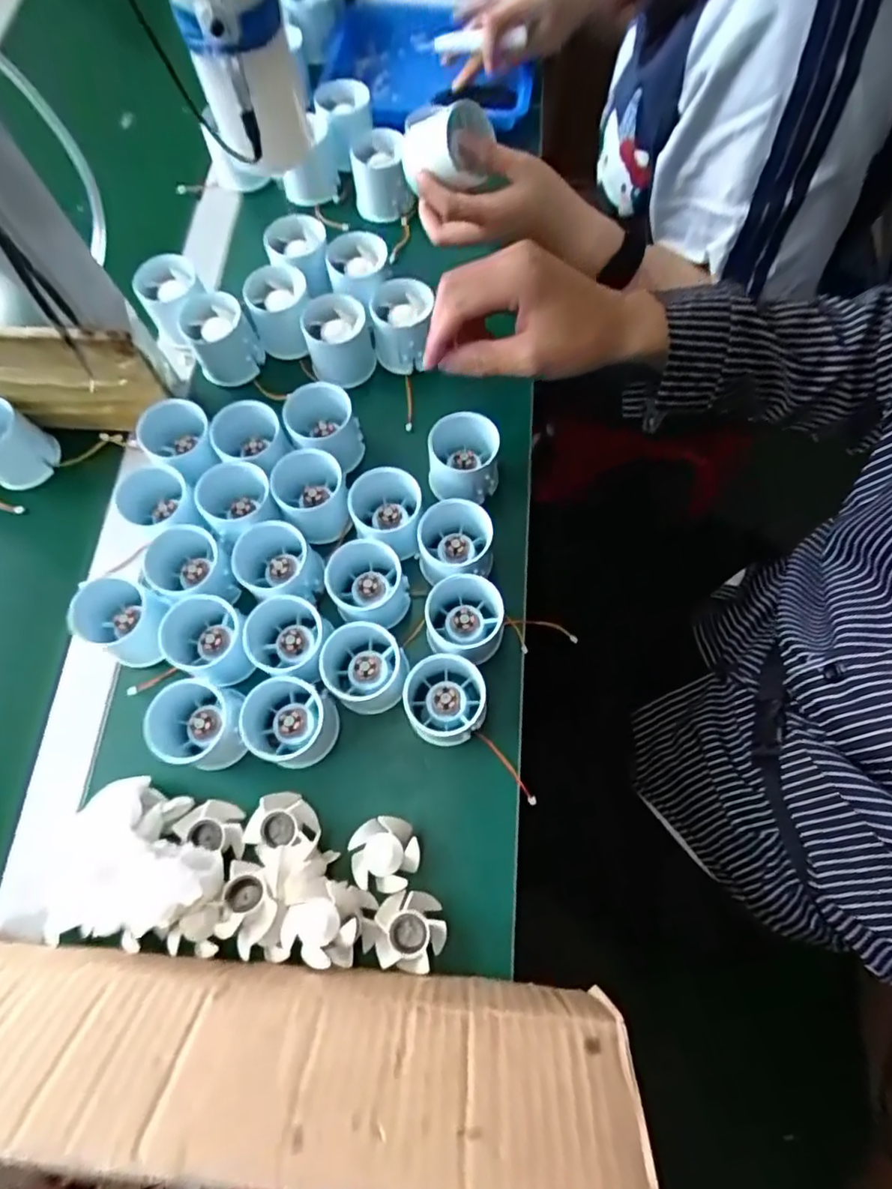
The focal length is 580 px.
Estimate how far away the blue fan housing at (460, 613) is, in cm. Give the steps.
Edge pixels: (475, 574), (475, 665)
Real size ≈ 6.3 cm
Size in the image = 665 − 574 = 91 px
Depth = focal length × real size ÷ size in the image = 580 × 6.3 ÷ 91 = 40.2 cm
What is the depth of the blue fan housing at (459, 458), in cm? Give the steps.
Edge pixels: (463, 411), (463, 499)
Real size ≈ 6.7 cm
Size in the image = 499 − 411 = 88 px
Depth = focal length × real size ÷ size in the image = 580 × 6.7 ÷ 88 = 44.2 cm
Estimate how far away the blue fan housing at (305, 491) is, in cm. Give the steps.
Edge pixels: (312, 448), (312, 544)
Real size ≈ 7.1 cm
Size in the image = 544 − 448 = 96 px
Depth = focal length × real size ÷ size in the image = 580 × 7.1 ÷ 96 = 42.9 cm
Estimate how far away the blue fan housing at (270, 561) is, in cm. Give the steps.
Edge pixels: (230, 563), (323, 563)
Real size ≈ 6.6 cm
Size in the image = 323 − 230 = 93 px
Depth = focal length × real size ÷ size in the image = 580 × 6.6 ÷ 93 = 41.2 cm
